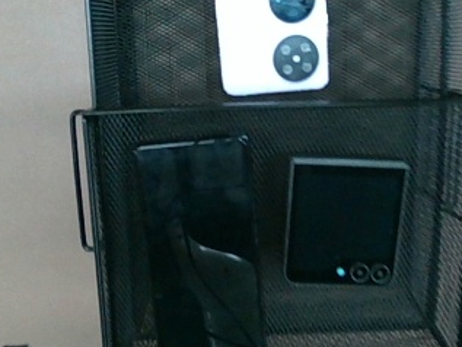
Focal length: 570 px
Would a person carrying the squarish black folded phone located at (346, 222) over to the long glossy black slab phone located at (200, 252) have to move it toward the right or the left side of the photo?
left

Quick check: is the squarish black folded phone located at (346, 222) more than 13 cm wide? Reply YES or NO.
NO

